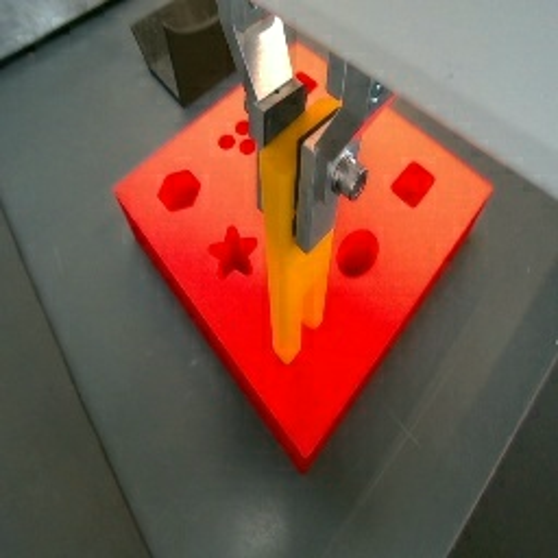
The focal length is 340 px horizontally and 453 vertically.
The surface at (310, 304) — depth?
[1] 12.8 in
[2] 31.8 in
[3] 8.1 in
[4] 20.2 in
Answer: [3] 8.1 in
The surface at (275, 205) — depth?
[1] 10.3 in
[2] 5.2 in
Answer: [2] 5.2 in
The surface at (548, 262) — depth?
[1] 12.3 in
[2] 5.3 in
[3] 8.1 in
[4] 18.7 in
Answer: [1] 12.3 in
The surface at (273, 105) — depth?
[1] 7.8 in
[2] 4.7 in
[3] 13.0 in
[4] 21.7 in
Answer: [2] 4.7 in
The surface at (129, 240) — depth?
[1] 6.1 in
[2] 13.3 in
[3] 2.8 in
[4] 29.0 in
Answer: [2] 13.3 in
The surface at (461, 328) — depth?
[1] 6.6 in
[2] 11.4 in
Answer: [2] 11.4 in
